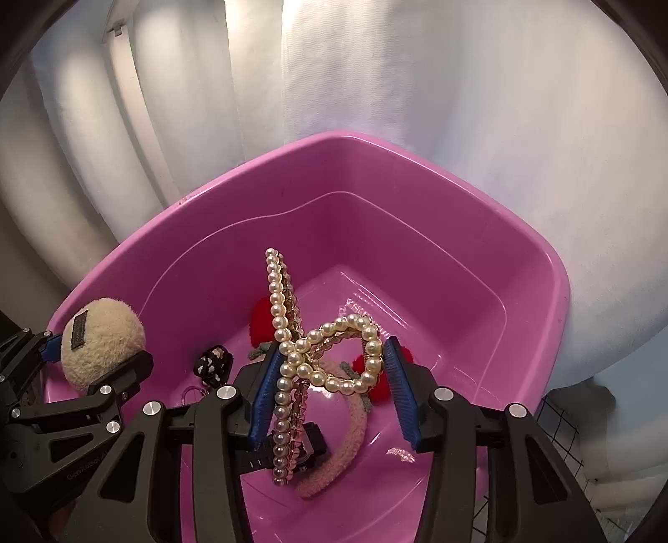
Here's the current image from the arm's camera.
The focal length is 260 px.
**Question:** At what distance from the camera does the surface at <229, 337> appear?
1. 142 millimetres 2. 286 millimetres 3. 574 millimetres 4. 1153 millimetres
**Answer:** 2

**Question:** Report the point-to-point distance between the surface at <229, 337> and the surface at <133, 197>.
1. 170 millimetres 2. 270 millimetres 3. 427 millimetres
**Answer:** 2

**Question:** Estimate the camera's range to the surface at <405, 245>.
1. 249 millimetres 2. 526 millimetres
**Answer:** 1

